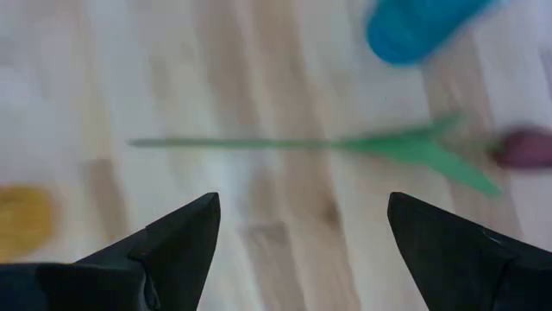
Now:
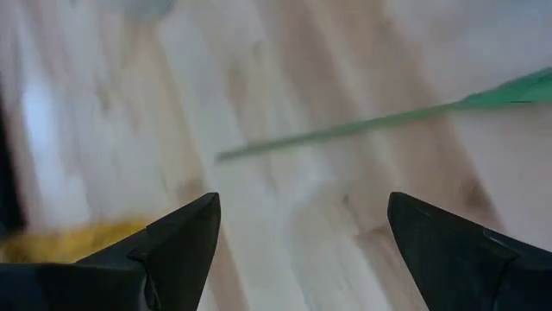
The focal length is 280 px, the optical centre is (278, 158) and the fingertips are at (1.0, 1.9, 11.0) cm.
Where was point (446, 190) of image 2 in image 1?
[313, 206]
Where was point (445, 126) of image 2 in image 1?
[324, 158]
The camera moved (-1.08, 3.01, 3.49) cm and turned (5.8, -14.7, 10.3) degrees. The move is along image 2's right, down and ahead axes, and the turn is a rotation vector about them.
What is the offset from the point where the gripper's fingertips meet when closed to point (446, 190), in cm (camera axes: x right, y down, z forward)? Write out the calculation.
Same point in image 1: (313, 206)
Lens distortion: small
Without the rotation = (313, 206) rotated by (-5.8, 14.7, -10.3) degrees = (403, 226)
Shift in x = 403 - 446 = -43 px
Pixels from centre = 403 - 278 = 125 px
Depth = (focal length * move right - pixels from centre * move ahead) / shift = (280 * (-1.08) - 125 * 3.49) / (-43) = (-302.4 - 436.25) / (-43) = -738.65 / (-43) = 17.2 cm
Right of the camera = (x - centre x) * depth / focal length = (446 - 278) * 17.2 / 280 = 10.3 cm
Down from the camera = (y - centre y) * depth / focal length = (190 - 158) * 17.2 / 280 = 2.0 cm
From the fingertips = (right, down, depth) - fingertips = (10.3, 2.0, 17.2) - (1.0, 1.9, 11.0) = (9.3, 0.1, 6.2) cm
Between the fingers? no
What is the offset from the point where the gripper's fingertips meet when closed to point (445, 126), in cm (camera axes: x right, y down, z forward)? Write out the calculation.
Same point in image 1: (324, 158)
Lens distortion: small
Without the rotation = (324, 158) rotated by (-5.8, 14.7, -10.3) degrees = (405, 172)
Shift in y = 172 - 126 = 46 px
Pixels from centre = 172 - 158 = 14 px
Depth = (focal length * move down - pixels from centre * move ahead) / shift = (280 * 3.01 - 14 * 3.49) / 46 = (842.8 - 48.86) / 46 = 793.94 / 46 = 17.3 cm
Right of the camera = (x - centre x) * depth / focal length = (445 - 278) * 17.3 / 280 = 10.3 cm
Down from the camera = (y - centre y) * depth / focal length = (126 - 158) * 17.3 / 280 = -2.0 cm
From the fingertips = (right, down, depth) - fingertips = (10.3, -2.0, 17.3) - (1.0, 1.9, 11.0) = (9.3, -3.9, 6.3) cm
Between the fingers? no
